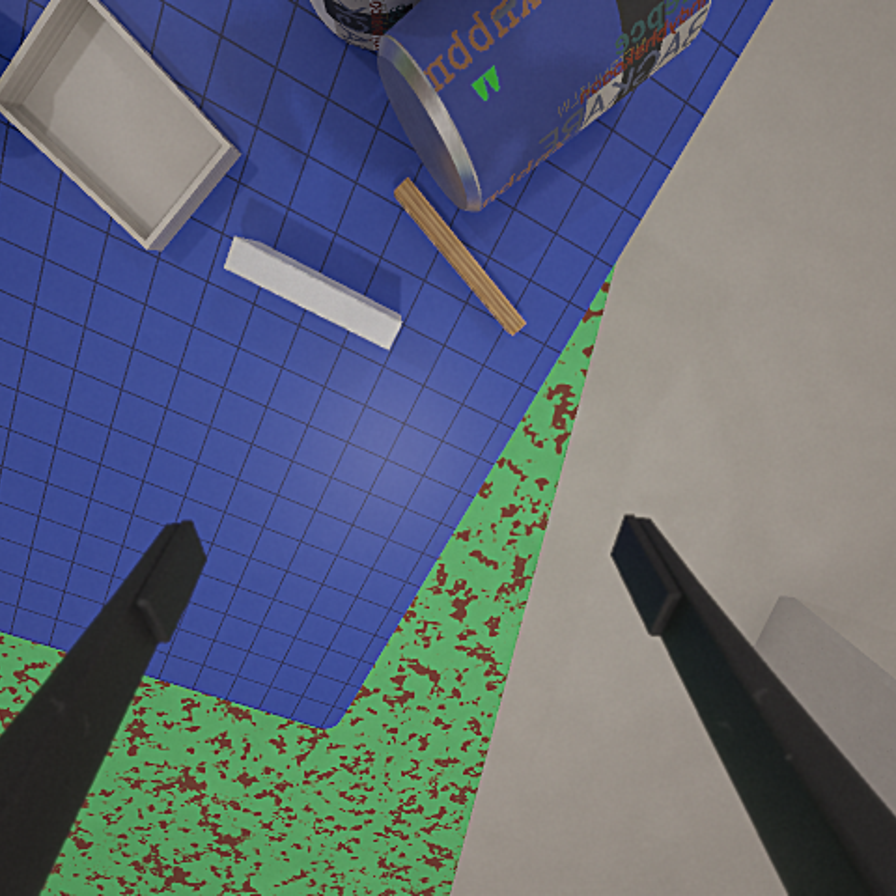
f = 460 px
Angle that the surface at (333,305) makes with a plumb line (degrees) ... 90
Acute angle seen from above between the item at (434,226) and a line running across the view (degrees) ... 49
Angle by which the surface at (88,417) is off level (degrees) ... 0
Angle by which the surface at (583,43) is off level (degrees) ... 23
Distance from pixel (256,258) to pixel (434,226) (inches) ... 3.5
